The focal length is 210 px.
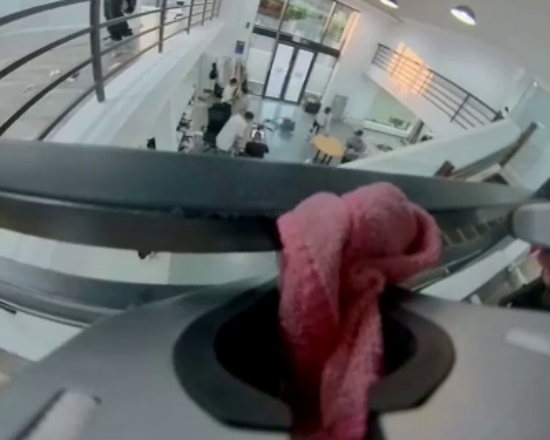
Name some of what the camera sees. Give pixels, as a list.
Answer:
- dark wooden handrail (112,189)
- pink-red cloth (345,242)

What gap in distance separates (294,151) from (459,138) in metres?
4.429

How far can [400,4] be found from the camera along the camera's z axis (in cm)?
343.0

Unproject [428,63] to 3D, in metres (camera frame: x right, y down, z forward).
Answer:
(4.354, -4.314, 3.803)

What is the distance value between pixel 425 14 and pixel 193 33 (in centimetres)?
640.7

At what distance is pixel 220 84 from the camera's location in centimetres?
613.5

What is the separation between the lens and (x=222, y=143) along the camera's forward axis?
3.708m

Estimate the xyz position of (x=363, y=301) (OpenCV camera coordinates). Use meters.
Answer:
(0.039, 0.039, 0.089)

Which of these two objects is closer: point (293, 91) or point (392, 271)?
point (392, 271)

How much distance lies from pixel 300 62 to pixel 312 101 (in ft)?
5.831

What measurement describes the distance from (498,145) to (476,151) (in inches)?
26.83

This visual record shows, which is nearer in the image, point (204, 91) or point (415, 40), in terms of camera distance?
point (415, 40)

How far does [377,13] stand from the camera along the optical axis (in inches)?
171.51

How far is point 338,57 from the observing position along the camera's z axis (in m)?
5.991

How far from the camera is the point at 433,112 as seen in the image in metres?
3.995

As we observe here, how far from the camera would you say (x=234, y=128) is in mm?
3598

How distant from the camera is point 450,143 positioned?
2.066 meters

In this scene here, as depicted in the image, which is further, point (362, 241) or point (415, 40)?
point (415, 40)
